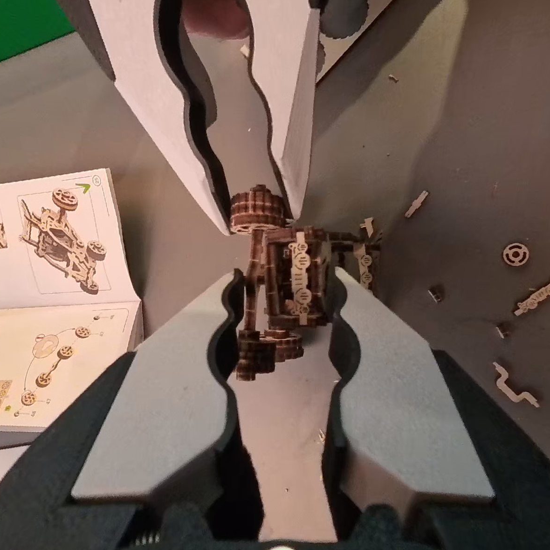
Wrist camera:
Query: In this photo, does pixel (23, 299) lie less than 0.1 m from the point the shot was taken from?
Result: no
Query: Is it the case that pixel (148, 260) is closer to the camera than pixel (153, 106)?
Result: no
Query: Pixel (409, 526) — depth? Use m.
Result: 0.060 m
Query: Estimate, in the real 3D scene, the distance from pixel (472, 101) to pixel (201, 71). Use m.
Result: 0.158 m
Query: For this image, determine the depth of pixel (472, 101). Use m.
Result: 0.229 m
